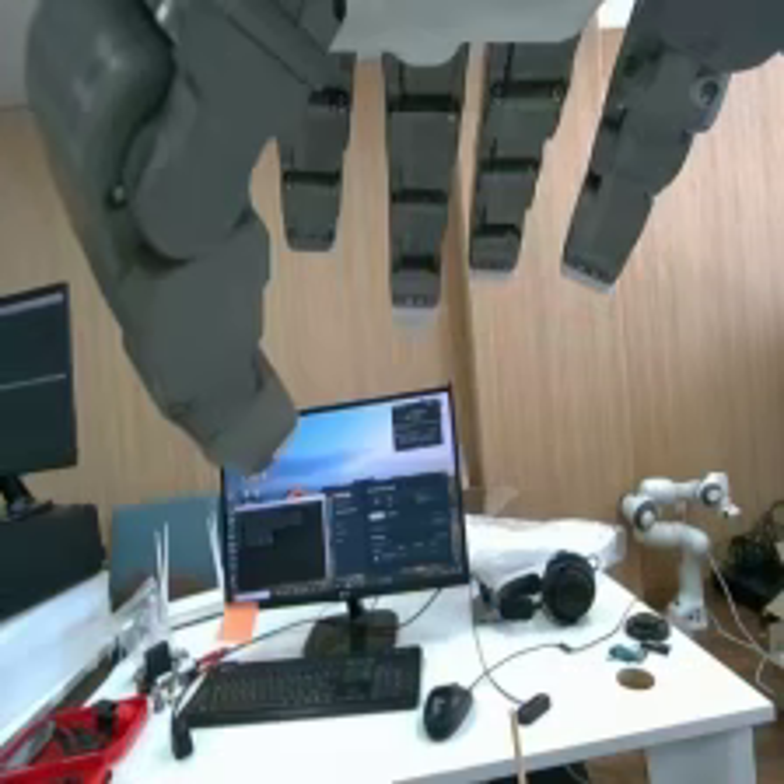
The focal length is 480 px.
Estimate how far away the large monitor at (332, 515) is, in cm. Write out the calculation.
Real size ≈ 52.7 cm
Opposite edges: (224, 526), (461, 503)
Apparent size = √((461 - 224)² + (526 - 503)²) = 238 px
Distance = focal length × real size / apparent size = 480 × 52.7 / 238 = 106.3 cm
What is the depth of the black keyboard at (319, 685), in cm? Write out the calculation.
Real size ≈ 42.7 cm
Opposite edges: (192, 697), (419, 677)
Apparent size = √((419 - 192)² + (697 - 677)²) = 228 px
Distance = focal length × real size / apparent size = 480 × 42.7 / 228 = 89.9 cm
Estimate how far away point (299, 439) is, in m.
1.08
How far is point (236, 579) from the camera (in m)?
1.06
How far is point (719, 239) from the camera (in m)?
2.81
